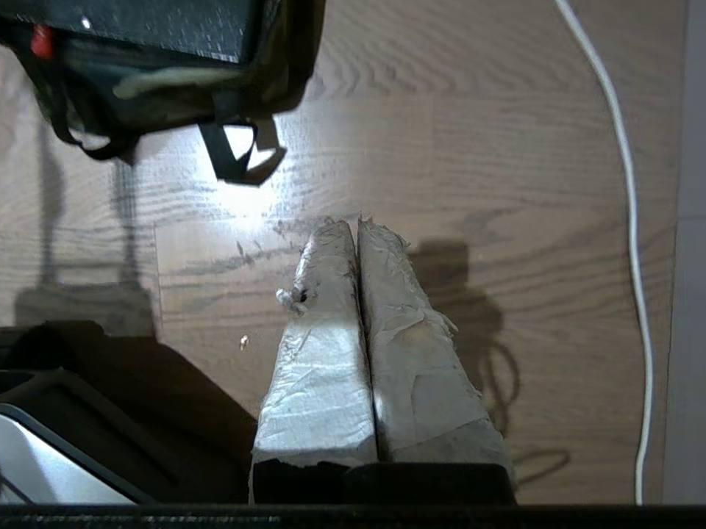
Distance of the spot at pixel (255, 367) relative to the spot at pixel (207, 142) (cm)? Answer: 26.8 cm.
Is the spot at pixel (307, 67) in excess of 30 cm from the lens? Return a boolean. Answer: True
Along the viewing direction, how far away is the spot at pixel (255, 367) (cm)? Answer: 55.7 cm.
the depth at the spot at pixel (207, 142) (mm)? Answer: 523 mm.
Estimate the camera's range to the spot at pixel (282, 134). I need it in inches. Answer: 20.8 in.
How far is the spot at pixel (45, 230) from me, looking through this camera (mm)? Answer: 524 mm.
